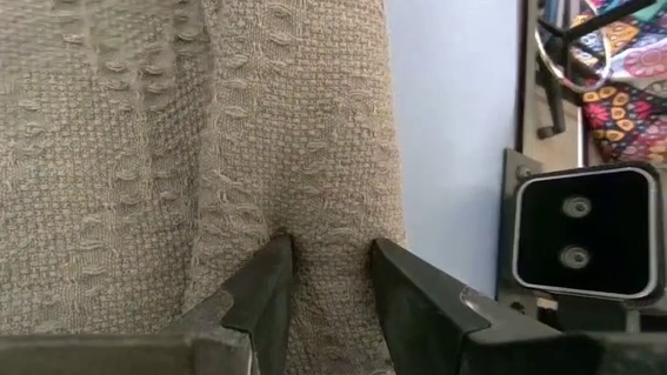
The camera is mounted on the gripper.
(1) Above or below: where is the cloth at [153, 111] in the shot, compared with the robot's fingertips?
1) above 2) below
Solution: 1) above
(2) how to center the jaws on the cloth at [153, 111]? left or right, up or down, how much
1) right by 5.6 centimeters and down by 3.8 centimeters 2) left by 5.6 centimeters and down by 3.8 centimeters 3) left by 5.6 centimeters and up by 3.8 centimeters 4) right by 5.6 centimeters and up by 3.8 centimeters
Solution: 3) left by 5.6 centimeters and up by 3.8 centimeters
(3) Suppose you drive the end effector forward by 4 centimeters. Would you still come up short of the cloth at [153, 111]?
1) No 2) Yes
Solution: 1) No
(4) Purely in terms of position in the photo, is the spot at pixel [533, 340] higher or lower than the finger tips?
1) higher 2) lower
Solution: 2) lower
